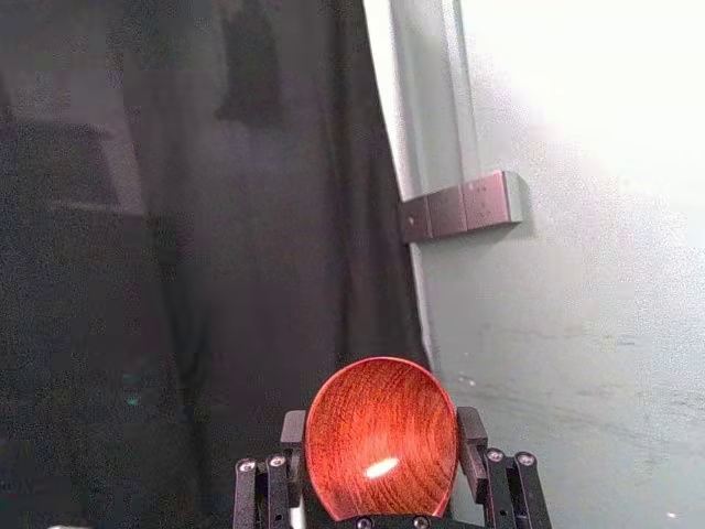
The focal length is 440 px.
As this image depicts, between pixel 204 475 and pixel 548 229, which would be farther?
pixel 204 475

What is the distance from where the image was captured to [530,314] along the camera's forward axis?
734mm

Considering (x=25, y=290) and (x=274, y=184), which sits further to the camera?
(x=274, y=184)

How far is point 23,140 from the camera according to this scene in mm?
683

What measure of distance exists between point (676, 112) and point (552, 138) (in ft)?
0.533

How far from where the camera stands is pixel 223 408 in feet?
2.704

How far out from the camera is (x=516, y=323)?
0.760 meters

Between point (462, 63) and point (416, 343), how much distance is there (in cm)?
55.0

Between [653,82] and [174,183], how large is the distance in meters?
0.754

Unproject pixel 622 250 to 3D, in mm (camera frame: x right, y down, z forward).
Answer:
(384, -21, 609)

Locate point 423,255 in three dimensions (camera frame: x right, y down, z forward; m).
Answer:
(0.151, -0.022, 0.918)

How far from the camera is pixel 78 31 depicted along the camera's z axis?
718mm

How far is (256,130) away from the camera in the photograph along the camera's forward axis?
84.9cm

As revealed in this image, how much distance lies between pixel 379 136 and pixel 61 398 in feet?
2.499

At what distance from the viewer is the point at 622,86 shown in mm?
586

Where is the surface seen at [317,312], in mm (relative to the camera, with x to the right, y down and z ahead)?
(-70, 96, 889)

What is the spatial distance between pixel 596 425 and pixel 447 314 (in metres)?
0.322

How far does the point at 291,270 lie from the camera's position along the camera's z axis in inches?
34.31

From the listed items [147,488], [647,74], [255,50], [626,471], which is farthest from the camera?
[255,50]

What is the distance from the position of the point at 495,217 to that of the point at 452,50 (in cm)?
33.3

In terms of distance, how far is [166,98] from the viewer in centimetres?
78.1

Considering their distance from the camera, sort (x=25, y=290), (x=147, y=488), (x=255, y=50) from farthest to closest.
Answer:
1. (x=255, y=50)
2. (x=147, y=488)
3. (x=25, y=290)

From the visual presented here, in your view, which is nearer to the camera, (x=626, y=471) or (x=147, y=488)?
(x=626, y=471)
